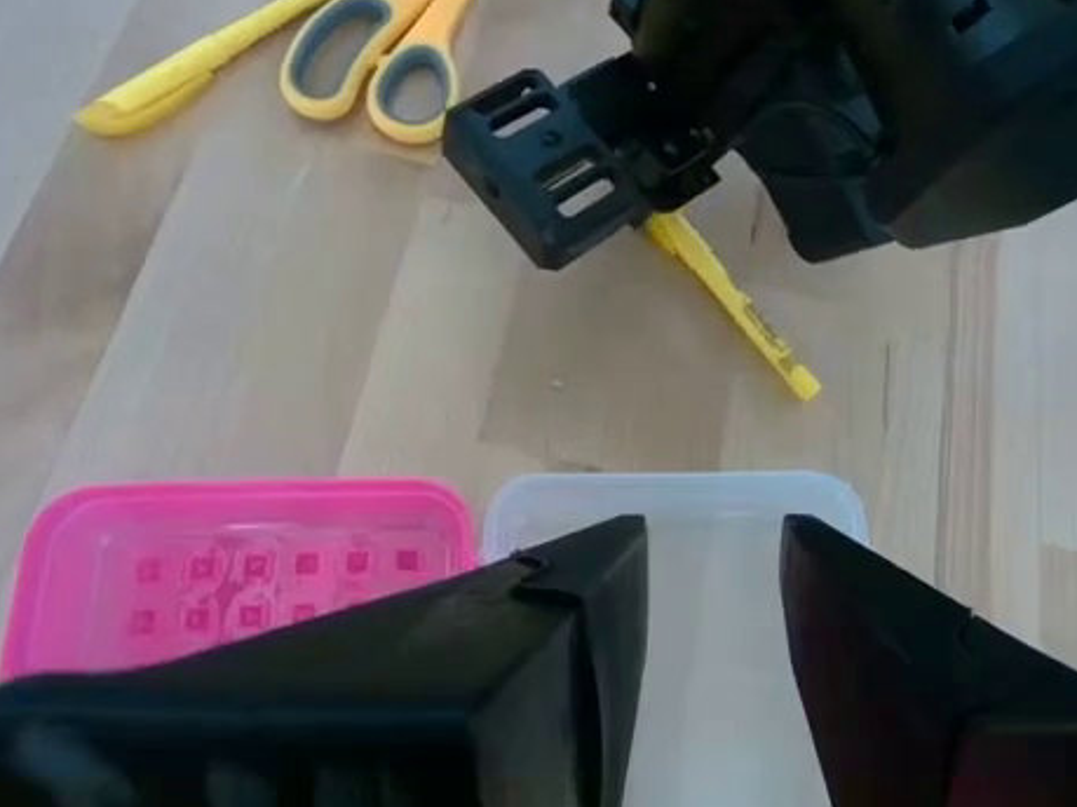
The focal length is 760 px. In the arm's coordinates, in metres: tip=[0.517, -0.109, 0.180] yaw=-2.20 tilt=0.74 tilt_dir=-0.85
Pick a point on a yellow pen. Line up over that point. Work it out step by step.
Yellow pen: pixel (737, 313)
Where the gripper would land: (553, 648)
Offset right in the picture ~ 0.072 m
Offset up in the picture ~ 0.137 m
Picture right, in the arm's axes = (cos(yaw), sin(yaw)) = (cos(-2.20), sin(-2.20)) = (-0.589, -0.808)
Picture up, in the arm's axes = (-sin(yaw), cos(yaw)) = (0.808, -0.589)
Move = offset right * picture right + offset up * picture up = 0.072 * (-0.589, -0.808) + 0.137 * (0.808, -0.589) = (0.068, -0.139) m
Goal = tip + move = (0.517, -0.109) + (0.068, -0.139) = (0.585, -0.248) m
Distance to move = sqrt(0.068**2 + (-0.139)**2) = 0.155 m
Lined up before moving (within 0.02 m)? 0.155 >= 0.02, so no
